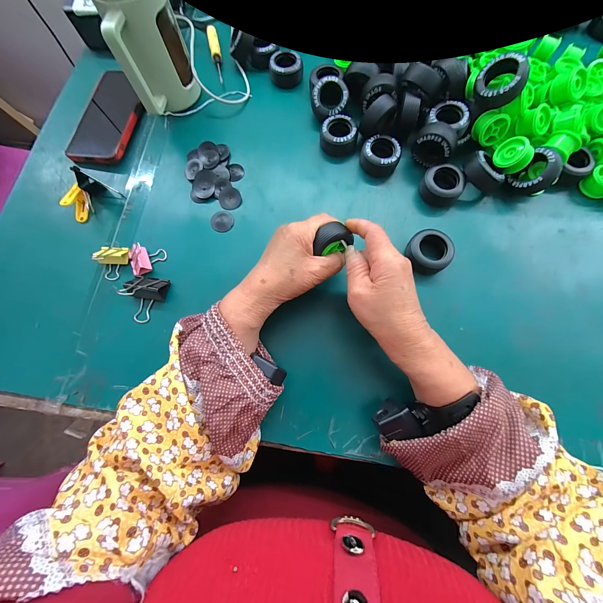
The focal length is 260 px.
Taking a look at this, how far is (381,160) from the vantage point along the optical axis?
324mm

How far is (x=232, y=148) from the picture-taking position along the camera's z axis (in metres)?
0.361

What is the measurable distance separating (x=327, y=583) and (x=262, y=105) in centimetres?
51.3

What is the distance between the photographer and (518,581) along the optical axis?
0.165 meters

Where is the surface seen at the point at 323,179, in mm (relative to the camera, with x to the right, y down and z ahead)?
(28, -160, 344)

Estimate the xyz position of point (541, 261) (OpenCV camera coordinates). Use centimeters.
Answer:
(27.8, -4.6, 30.5)

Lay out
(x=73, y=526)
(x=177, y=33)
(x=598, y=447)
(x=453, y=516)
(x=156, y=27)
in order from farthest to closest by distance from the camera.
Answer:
(x=177, y=33)
(x=156, y=27)
(x=598, y=447)
(x=453, y=516)
(x=73, y=526)

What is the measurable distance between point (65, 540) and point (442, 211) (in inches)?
17.43

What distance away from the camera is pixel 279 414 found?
26.9 centimetres

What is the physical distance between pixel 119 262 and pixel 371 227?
0.947ft

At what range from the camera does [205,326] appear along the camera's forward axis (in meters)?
0.238

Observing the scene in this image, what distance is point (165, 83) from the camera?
0.344m

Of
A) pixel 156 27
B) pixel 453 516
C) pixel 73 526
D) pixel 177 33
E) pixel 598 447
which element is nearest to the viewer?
pixel 73 526

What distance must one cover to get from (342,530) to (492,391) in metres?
0.150

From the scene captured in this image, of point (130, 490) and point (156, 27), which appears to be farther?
point (156, 27)

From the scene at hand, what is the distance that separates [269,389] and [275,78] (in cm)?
43.4

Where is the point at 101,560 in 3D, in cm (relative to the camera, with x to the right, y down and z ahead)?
(-11.7, 15.1, 15.3)

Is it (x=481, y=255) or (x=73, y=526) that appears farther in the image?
(x=481, y=255)

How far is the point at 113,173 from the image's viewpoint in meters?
0.356

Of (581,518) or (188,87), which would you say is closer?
(581,518)

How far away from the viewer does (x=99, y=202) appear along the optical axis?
344 millimetres

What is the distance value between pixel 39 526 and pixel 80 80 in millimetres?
552

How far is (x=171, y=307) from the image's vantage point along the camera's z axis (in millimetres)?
310
